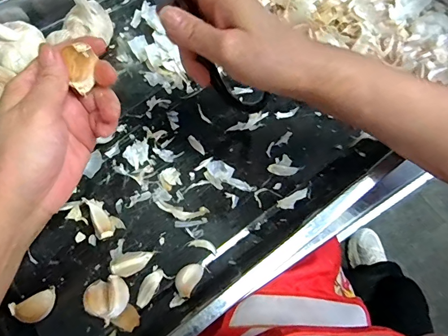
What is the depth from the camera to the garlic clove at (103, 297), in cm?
31.4
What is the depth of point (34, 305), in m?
0.31
